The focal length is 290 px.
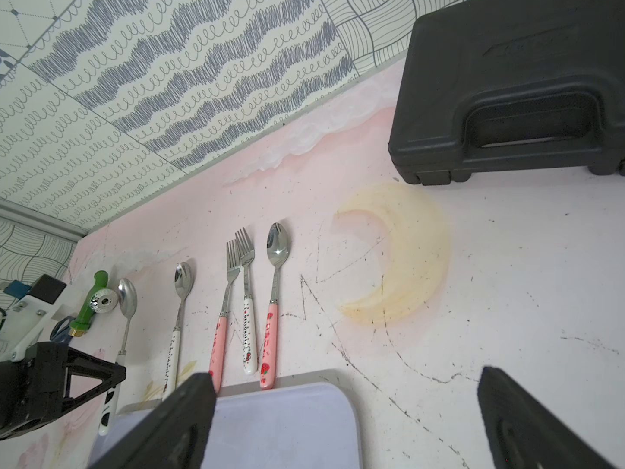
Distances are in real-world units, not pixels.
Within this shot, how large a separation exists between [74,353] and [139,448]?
38.0cm

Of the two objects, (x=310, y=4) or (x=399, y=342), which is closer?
(x=399, y=342)

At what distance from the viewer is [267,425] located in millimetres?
300

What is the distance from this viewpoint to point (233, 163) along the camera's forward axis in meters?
0.54

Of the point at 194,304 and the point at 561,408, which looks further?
the point at 194,304

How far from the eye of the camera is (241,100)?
51.0 centimetres

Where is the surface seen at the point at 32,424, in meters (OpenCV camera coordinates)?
(-0.270, 0.172, 0.322)

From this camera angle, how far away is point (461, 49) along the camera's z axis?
0.27 metres

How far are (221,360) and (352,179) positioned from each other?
262 millimetres

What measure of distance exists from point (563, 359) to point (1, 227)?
1016 millimetres

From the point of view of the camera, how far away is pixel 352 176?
37.0cm

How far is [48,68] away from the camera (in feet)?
1.57

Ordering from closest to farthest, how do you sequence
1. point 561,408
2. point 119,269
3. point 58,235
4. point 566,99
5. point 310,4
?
point 561,408, point 566,99, point 310,4, point 119,269, point 58,235

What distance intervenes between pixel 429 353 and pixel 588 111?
219mm

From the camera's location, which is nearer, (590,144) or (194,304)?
(590,144)

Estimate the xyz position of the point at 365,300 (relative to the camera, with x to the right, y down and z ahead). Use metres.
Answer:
(0.056, 0.062, 0.295)

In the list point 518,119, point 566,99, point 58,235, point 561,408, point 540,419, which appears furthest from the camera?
point 58,235

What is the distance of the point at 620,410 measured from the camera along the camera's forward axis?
168 mm

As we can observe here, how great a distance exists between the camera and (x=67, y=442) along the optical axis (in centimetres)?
46.9

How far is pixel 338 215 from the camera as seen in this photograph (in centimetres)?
35.8

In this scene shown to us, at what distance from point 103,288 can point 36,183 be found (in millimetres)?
314

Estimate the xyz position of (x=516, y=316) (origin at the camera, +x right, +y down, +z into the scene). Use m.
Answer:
(0.163, 0.060, 0.216)

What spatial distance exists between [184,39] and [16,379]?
427mm
